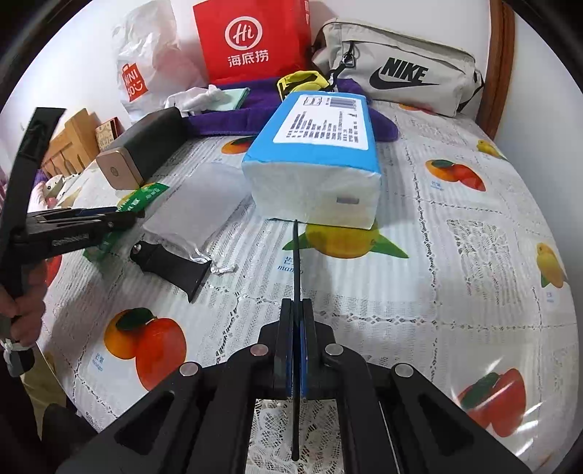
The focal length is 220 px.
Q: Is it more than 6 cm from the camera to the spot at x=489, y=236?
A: Yes.
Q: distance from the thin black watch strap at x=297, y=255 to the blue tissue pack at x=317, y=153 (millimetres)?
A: About 66 mm.
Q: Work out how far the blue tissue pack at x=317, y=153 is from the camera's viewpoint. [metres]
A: Maybe 0.129 m.
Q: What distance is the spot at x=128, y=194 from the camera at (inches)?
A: It's roughly 8.9 in from the lens.
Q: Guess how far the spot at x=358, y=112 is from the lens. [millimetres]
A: 166 mm, roughly.
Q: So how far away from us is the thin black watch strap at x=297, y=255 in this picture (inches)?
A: The camera is 5.7 in from the thin black watch strap at x=297, y=255.
